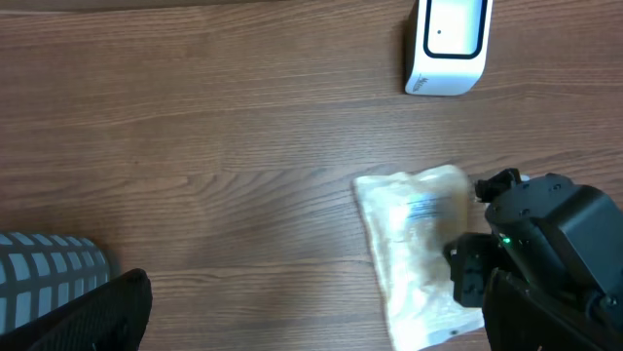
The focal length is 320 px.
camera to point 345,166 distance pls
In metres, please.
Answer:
0.430 m, roughly.
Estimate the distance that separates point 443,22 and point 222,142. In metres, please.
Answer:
Close to 0.319 m.
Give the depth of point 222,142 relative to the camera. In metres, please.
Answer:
Somewhere near 0.434 m.
